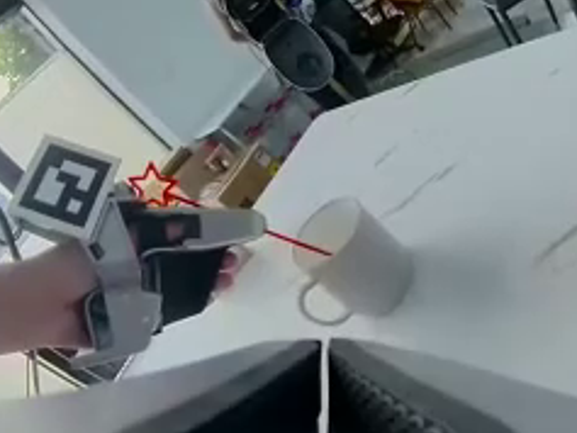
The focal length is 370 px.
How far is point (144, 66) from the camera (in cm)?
259.4
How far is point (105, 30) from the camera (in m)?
2.43
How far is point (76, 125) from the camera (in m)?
2.56
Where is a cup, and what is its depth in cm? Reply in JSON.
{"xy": [354, 261], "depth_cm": 30.2}
